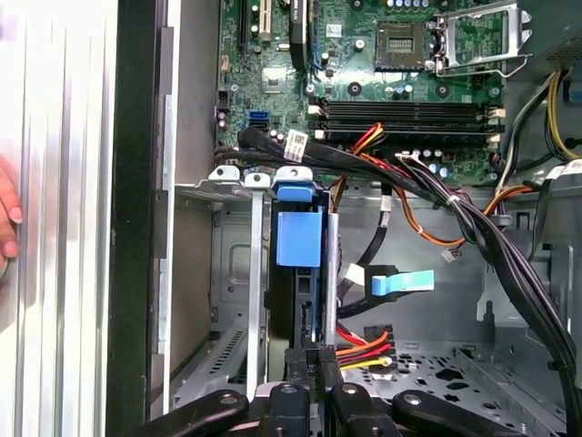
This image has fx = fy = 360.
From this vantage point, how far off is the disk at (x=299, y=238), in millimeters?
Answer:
174
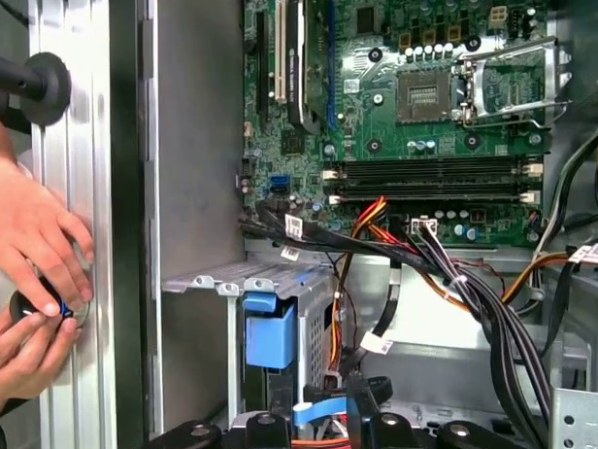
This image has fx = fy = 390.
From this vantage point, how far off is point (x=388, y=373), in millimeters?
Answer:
339
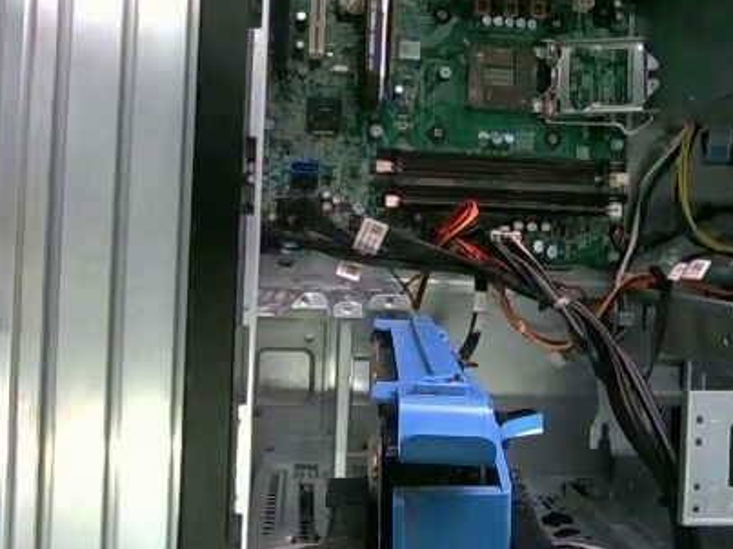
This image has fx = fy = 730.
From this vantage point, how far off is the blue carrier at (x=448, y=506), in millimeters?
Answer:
127
